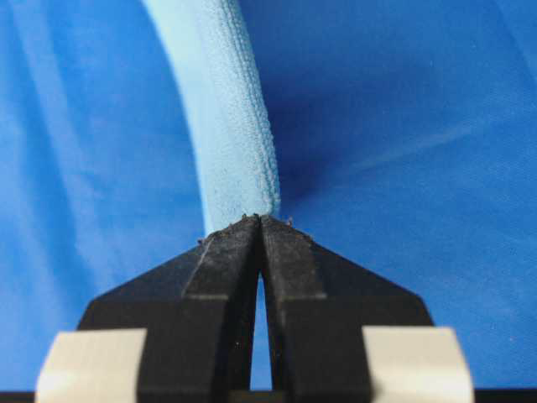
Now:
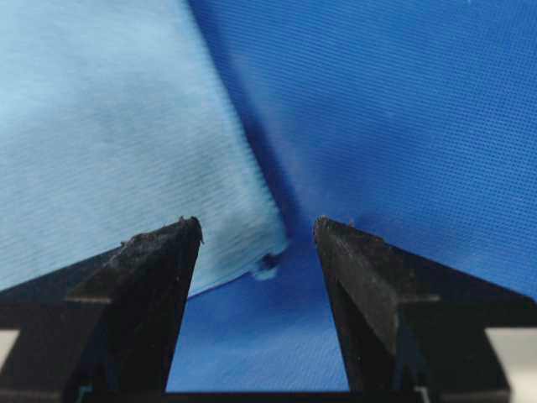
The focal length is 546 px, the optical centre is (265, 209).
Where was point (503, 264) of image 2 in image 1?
out of view
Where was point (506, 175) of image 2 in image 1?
out of view
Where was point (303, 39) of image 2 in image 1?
out of view
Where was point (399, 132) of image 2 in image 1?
out of view
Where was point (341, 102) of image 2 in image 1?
out of view
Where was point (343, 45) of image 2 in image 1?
out of view
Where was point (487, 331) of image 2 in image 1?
on the gripper
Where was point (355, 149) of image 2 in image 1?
out of view
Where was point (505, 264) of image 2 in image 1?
out of view
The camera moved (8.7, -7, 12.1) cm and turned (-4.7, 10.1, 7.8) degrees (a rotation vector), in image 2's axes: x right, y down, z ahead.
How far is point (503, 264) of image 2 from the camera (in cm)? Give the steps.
Match in image 1: out of view, so can't triangulate
Depth ≈ 19.3 cm
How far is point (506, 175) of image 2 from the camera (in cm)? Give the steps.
Match in image 1: out of view, so can't triangulate
Depth ≈ 19.7 cm
